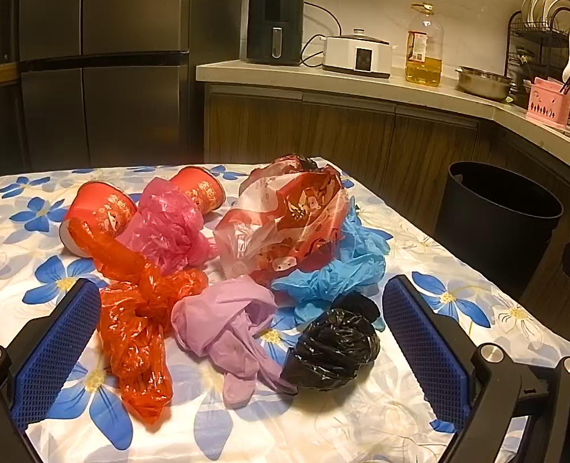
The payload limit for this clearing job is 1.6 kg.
Say the depth of the black bag at (x=334, y=349). Roughly is fine. Reply in plain English. -> Its depth is about 240 mm.
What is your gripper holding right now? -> Nothing, it's open and empty.
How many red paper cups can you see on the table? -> I can see two red paper cups.
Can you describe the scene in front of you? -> I'm looking at a kitchen table with a flowery cloth, covered with crumpled plastic bags in several colours and a couple of red paper cups. Behind it are a counter with appliances and a bottle of yellow liquid, and a black bin stands to the right. The two jaws of my gripper show at the lower left and right.
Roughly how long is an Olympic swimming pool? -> 50 metres
what is distance between the black bag at (x=334, y=349) and the bin at (x=495, y=222)
Roughly is fine. Reply in plain English. -> Approximately 333 mm.
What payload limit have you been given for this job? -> 1.6 kg
